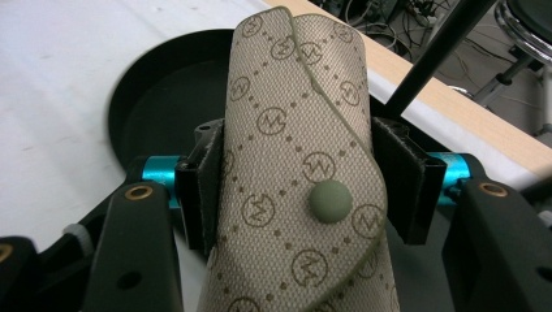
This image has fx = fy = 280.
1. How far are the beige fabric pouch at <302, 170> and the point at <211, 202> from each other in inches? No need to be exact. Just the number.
1
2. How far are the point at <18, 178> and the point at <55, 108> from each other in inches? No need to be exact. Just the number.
2
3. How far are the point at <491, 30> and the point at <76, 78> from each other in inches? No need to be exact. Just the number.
87
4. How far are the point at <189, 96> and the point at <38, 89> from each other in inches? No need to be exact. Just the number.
4
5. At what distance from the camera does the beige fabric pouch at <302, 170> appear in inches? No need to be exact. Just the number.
3
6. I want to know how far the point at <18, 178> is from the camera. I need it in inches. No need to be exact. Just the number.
6
